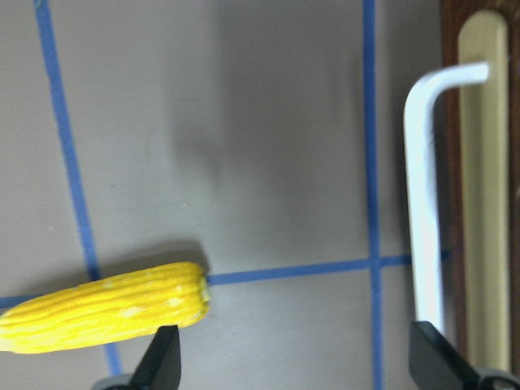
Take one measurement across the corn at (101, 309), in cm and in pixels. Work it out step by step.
Actual span ≈ 4.6 cm
Opposite edges: (95, 281), (108, 342)
Apparent span = √((108 - 95)² + (342 - 281)²) = 62 px
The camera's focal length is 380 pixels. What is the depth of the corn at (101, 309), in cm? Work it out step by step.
Depth = focal length × actual span / apparent span = 380 × 4.6 / 62 = 28.2 cm
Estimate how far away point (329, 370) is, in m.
0.358
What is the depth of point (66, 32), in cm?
26.9
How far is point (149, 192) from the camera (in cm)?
30.2
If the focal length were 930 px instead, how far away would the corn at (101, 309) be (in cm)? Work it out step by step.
Depth = focal length × actual span / apparent span = 930 × 4.6 / 62 = 69.0 cm
